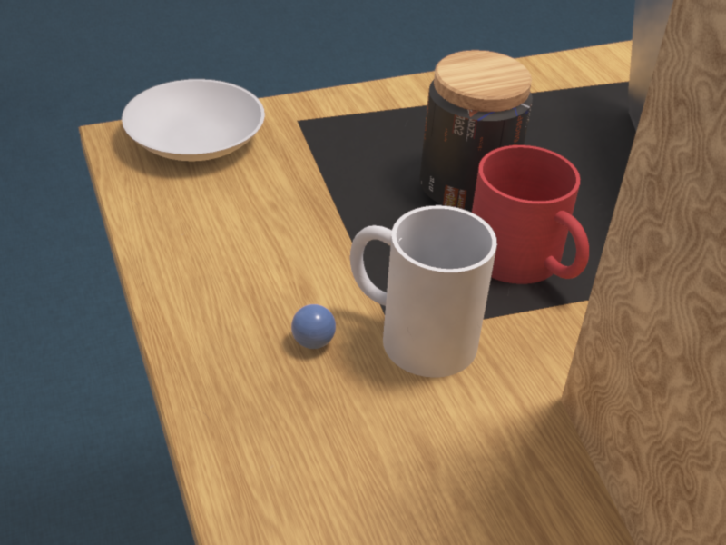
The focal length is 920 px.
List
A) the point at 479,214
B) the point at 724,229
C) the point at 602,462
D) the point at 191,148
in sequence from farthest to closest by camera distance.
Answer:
the point at 191,148, the point at 479,214, the point at 602,462, the point at 724,229

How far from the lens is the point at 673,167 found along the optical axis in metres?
0.483

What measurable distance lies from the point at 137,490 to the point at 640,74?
3.485ft

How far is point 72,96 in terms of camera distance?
2.460 m

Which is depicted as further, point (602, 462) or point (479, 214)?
point (479, 214)

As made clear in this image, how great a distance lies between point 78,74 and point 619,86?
74.89 inches

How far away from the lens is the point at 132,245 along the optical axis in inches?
30.51

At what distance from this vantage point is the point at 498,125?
76.5 cm

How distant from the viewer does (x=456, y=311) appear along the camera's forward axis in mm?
634

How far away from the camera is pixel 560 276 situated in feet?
2.424

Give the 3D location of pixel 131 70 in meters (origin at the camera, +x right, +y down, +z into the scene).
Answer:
(-0.653, -0.569, 2.580)

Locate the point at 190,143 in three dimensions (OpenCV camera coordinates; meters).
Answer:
(-0.168, -0.125, 0.888)

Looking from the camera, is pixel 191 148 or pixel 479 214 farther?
pixel 191 148

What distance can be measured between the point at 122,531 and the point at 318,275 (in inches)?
35.29

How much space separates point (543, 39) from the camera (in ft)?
9.312

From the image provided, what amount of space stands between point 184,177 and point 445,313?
33.3cm

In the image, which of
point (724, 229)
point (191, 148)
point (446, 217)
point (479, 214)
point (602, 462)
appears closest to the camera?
point (724, 229)

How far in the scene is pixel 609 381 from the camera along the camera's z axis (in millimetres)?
586

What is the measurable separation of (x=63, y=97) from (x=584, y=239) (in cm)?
205.1

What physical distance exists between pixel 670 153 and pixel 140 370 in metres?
1.401

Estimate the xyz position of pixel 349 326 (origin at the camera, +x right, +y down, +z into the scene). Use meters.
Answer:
(-0.010, 0.042, 0.713)

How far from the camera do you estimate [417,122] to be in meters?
0.943

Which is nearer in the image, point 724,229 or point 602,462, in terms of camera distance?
point 724,229
